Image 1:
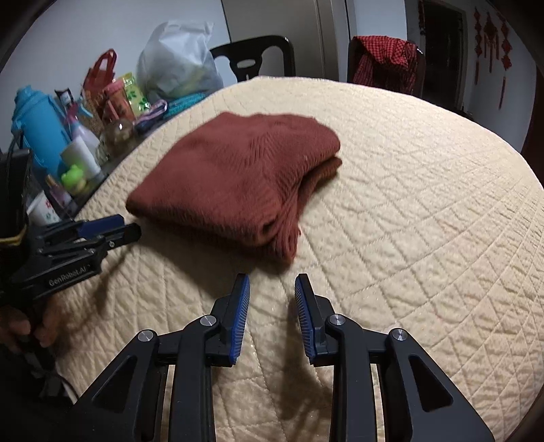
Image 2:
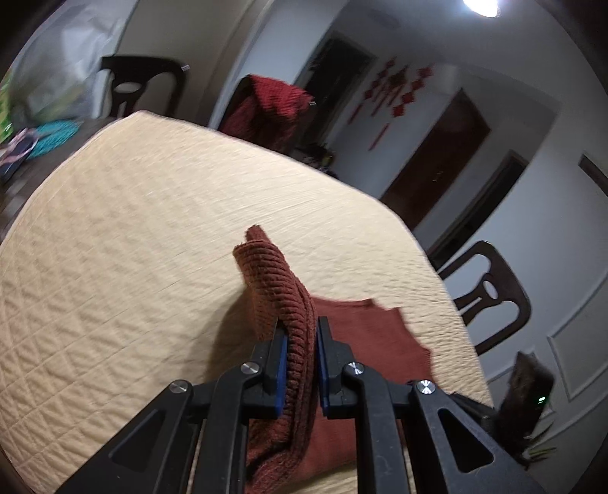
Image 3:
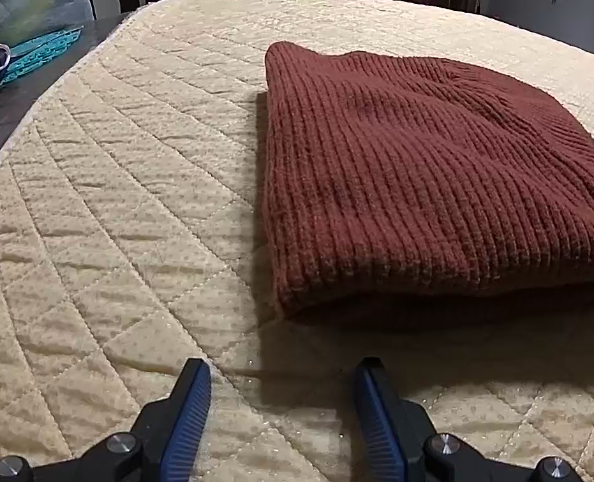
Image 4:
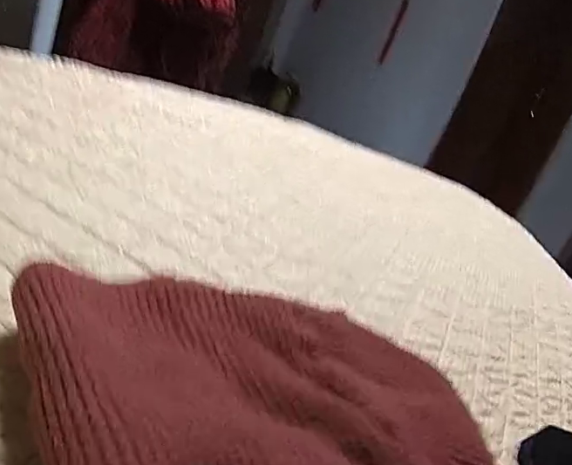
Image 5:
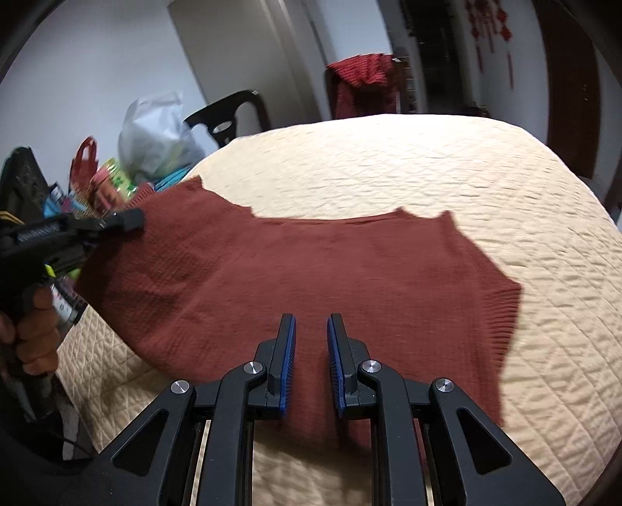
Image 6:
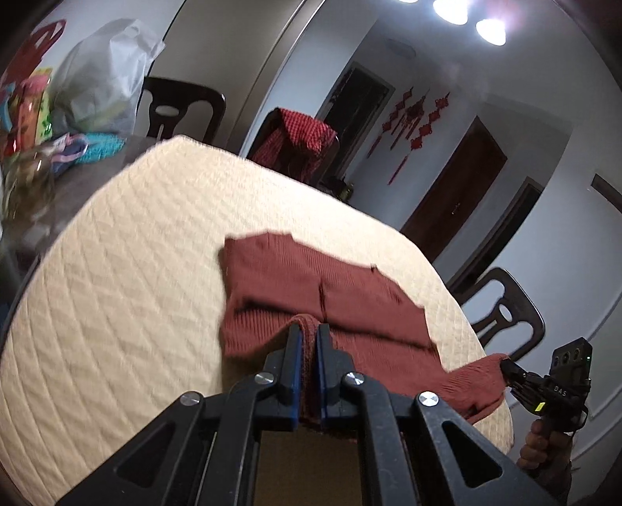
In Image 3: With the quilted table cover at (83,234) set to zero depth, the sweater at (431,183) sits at -4.0 centimeters.
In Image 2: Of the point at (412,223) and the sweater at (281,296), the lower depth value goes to the sweater at (281,296).
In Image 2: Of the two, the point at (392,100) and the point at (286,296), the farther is the point at (392,100).
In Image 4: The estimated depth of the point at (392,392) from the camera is 21.5 centimeters.
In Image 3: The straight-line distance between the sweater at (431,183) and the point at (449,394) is 7.2 centimeters.
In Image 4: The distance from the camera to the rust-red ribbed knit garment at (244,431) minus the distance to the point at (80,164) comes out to -19.0 centimeters.
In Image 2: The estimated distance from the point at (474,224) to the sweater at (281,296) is 329.6 centimeters.
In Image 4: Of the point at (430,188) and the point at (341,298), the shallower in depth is the point at (341,298).
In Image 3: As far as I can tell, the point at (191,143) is 21.8 centimeters from the camera.
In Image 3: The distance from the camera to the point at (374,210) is 12.0 centimeters.
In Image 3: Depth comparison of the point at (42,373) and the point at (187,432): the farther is the point at (42,373).
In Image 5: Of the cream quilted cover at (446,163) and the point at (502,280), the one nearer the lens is the point at (502,280).
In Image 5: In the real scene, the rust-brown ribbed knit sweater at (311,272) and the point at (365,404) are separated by 13.0 centimeters, point to point.
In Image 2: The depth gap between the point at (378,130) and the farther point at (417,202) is 38.6 centimeters.
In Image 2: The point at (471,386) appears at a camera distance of 32.6 centimeters.
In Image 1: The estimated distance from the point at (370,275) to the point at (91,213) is 37.3 centimeters.
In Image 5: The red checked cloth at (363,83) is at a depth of 76.1 centimeters.
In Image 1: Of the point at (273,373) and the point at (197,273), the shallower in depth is the point at (273,373).
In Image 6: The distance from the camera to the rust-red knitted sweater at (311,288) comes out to 31.7 centimeters.
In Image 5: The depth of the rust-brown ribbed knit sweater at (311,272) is 18.9 centimeters.
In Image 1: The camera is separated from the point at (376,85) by 71.6 centimeters.
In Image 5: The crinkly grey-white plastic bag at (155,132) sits 65.0 centimeters from the camera.
